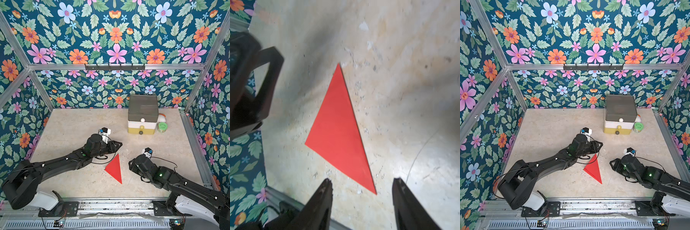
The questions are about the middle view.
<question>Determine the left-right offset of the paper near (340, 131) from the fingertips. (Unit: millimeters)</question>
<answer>left by 35</answer>
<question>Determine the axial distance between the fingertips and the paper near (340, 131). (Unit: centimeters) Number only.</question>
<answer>12.8</answer>
